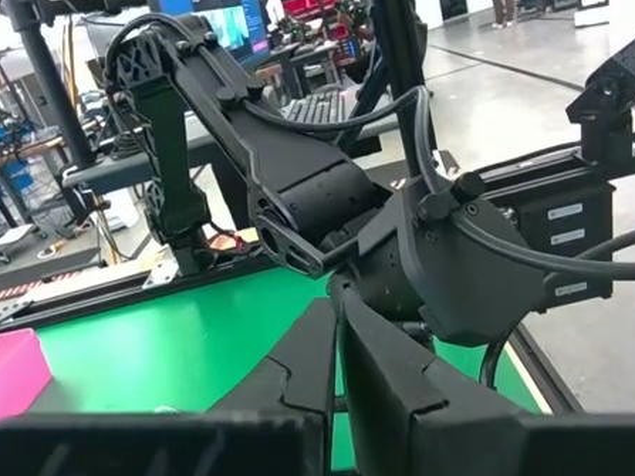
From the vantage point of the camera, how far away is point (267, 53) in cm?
141.5

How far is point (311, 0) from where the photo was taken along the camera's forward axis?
14.117ft

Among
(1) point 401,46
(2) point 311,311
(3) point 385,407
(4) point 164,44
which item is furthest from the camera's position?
(1) point 401,46

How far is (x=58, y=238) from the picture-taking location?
4.036m

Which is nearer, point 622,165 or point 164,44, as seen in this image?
point 164,44

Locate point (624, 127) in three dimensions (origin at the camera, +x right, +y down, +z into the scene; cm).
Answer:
(40.3, -14.6, 62.1)

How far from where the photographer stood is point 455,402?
0.061 m

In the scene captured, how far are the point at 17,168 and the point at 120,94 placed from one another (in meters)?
4.769

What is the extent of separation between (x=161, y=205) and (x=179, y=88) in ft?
0.938

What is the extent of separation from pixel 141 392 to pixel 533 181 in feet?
1.884

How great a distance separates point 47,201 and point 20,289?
152.6 cm

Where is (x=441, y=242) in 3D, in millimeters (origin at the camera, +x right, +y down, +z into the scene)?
(54, 2, 207)

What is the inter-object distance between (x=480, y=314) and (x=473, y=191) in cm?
5.5

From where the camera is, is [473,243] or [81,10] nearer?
[473,243]

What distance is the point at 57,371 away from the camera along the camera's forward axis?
58.3 centimetres

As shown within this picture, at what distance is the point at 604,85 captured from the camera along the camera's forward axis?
1.969 ft

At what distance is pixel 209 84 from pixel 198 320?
0.361 m

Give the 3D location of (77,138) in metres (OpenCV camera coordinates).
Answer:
(-0.566, -0.234, 1.051)

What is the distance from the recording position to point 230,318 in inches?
23.07

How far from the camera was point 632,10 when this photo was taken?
3773 millimetres

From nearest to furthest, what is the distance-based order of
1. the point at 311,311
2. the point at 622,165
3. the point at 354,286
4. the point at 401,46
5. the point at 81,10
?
the point at 311,311 < the point at 354,286 < the point at 401,46 < the point at 622,165 < the point at 81,10

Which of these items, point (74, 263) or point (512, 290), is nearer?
point (512, 290)

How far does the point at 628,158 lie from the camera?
628 millimetres
